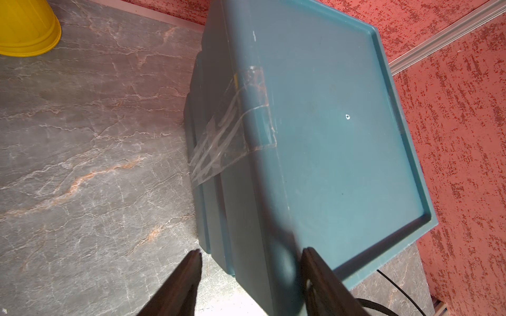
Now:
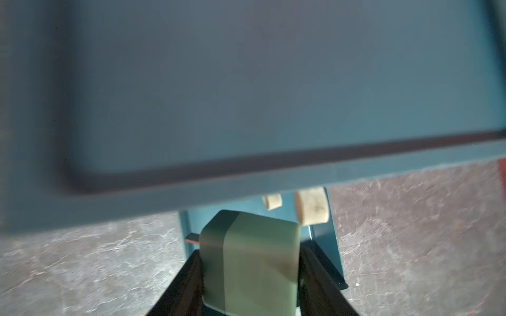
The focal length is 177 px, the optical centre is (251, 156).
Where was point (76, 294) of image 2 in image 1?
out of view
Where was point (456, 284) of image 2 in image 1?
[389, 268]
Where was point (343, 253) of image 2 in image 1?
hidden
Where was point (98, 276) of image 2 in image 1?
out of view
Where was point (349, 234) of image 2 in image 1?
hidden
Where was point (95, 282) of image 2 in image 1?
out of view
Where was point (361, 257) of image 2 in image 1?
hidden
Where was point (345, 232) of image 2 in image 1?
hidden
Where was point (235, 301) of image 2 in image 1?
moved
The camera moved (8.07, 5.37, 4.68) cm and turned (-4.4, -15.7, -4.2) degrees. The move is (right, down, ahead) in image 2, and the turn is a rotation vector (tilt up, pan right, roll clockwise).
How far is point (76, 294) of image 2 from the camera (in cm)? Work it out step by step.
Same point in image 1: out of view, so can't triangulate
Estimated depth ≈ 21.3 cm
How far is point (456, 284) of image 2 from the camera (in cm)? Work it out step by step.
Same point in image 1: (389, 268)
Lens distortion: small, but non-square pixels can throw off triangulation
Estimated depth ≈ 33.0 cm
